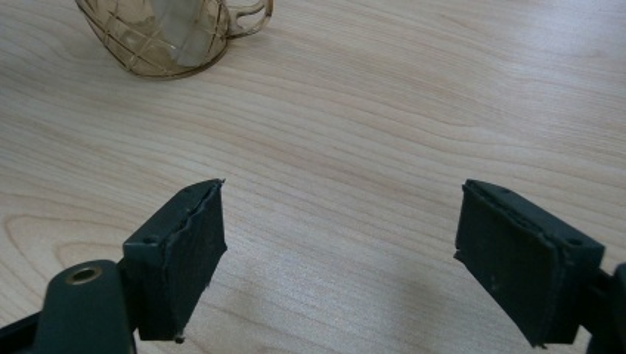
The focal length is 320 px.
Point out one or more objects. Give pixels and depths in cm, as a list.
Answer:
- cup (167, 33): 15.8 cm

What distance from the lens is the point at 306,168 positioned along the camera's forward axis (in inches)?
5.72

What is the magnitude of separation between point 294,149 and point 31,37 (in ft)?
0.61

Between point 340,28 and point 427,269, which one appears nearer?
point 427,269

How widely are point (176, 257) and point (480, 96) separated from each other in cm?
17.1

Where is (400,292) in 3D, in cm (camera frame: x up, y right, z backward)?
(-4.2, 3.2, -11.6)

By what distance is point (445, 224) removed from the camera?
13.1cm

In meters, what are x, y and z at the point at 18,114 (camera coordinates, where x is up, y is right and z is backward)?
(0.032, -0.150, -0.162)

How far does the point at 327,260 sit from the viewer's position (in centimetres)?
12.2

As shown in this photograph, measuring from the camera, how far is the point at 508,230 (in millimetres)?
72

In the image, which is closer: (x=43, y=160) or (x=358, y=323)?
(x=358, y=323)

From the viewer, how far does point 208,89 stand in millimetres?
174

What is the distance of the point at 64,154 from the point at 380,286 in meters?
0.15

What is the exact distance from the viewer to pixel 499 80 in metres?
0.18

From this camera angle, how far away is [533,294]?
0.217ft

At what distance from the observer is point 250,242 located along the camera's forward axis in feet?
0.41

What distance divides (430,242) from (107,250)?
12.6 cm

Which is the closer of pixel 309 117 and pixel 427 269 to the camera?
pixel 427 269
